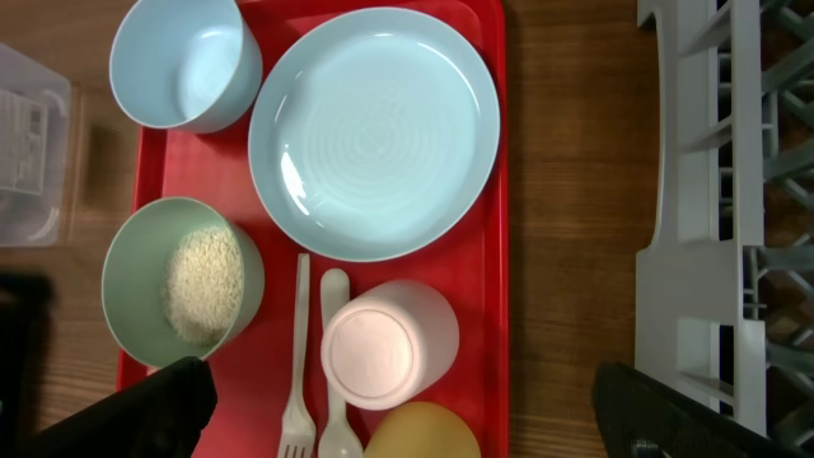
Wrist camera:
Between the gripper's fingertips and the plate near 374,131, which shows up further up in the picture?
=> The plate near 374,131.
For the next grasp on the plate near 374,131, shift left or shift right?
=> Left.
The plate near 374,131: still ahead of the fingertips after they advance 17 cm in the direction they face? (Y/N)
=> Y
